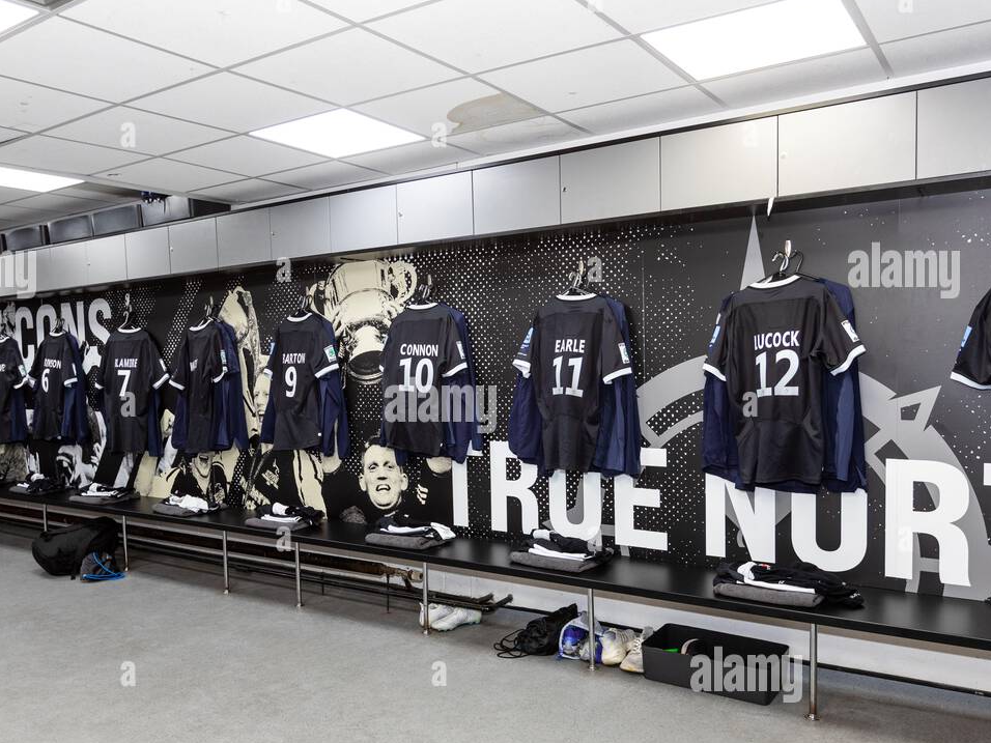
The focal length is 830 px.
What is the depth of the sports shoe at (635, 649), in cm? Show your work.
Edges: (644, 629), (632, 674)
Real span across the line of sight ≈ 21.2 cm
Span in pixels = √((644 - 632)² + (674 - 629)²) = 47 px
Depth = focal length · real span / span in pixels = 830 · 21.2 / 47 = 374.4 cm
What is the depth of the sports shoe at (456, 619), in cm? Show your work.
Edges: (431, 619), (480, 622)
Real span across the line of sight ≈ 27.1 cm
Span in pixels = √((480 - 431)² + (622 - 619)²) = 49 px
Depth = focal length · real span / span in pixels = 830 · 27.1 / 49 = 459.0 cm
